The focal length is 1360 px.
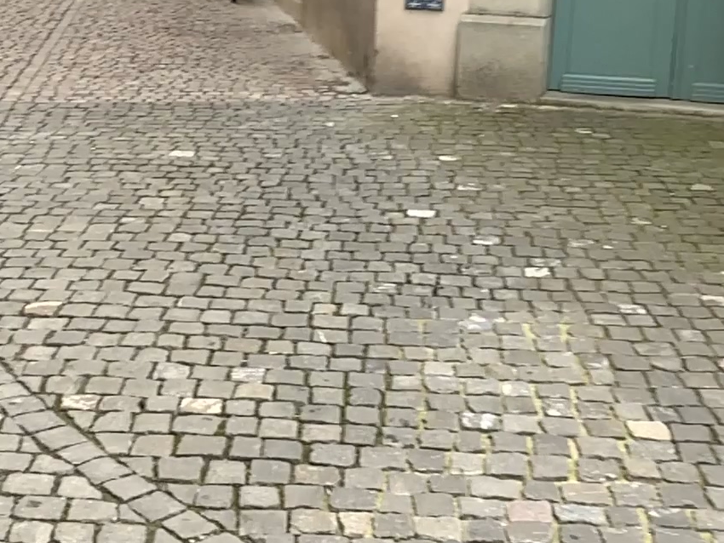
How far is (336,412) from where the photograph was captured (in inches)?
142

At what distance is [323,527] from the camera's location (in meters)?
3.03

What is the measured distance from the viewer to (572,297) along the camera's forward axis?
456 centimetres

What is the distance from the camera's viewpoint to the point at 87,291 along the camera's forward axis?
4.45 m

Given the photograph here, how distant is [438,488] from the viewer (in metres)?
3.24

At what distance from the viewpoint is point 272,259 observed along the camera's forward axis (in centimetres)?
483

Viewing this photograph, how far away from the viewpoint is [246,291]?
4.51m
